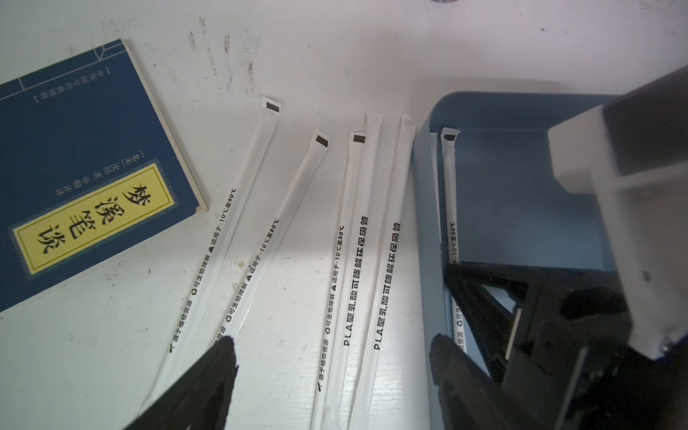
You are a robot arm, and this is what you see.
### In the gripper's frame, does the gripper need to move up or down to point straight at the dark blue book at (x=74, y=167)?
Up.

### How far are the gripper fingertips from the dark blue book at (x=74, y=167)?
20.3 cm.

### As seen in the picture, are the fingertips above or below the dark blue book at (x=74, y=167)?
Below.

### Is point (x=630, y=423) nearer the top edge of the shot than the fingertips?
No.

